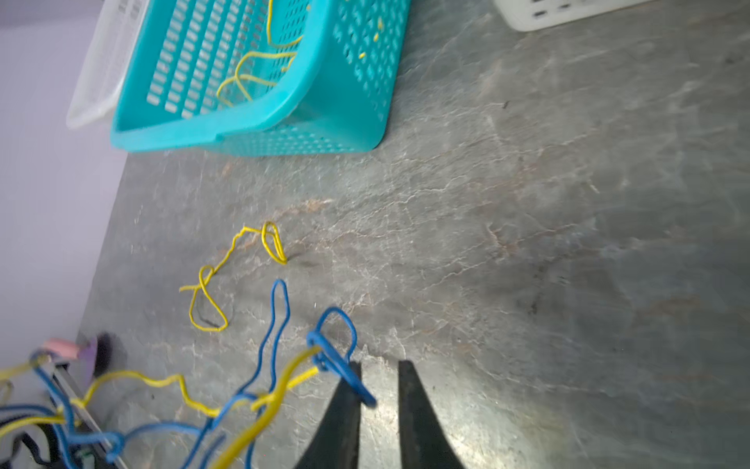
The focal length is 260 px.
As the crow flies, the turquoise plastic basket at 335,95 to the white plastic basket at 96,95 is 20 in.
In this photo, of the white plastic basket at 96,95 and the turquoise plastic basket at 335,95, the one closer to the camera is the turquoise plastic basket.
